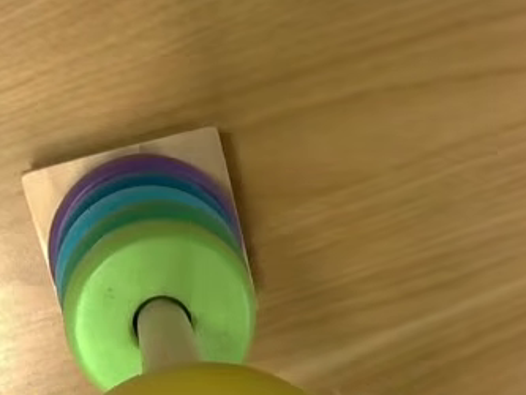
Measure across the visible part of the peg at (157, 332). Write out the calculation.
Actual size ≈ 1.3 cm
Edges: (138, 337), (192, 326)
Size in pixels = √((192 − 138)² + (337 − 326)²) = 55 px
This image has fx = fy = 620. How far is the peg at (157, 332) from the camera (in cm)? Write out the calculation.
Depth = focal length × actual size ÷ size in pixels = 620 × 1.3 ÷ 55 = 14.7 cm
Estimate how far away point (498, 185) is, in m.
0.300
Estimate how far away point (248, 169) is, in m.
0.283
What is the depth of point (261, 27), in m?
0.272
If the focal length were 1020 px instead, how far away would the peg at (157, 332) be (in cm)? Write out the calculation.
Depth = focal length × actual size ÷ size in pixels = 1020 × 1.3 ÷ 55 = 24.1 cm
